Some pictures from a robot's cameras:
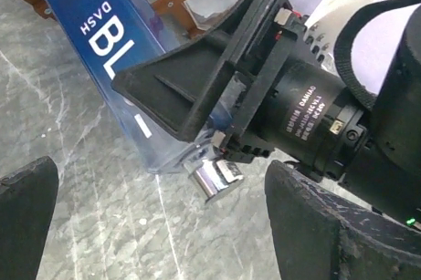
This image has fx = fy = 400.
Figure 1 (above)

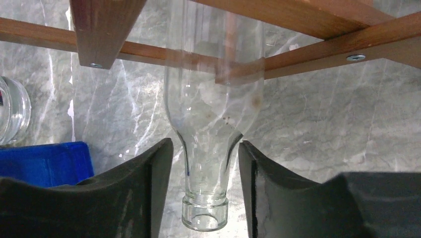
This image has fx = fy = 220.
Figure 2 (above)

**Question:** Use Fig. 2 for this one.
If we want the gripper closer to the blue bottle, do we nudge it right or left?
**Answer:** Left

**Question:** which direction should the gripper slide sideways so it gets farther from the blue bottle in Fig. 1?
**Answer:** Right

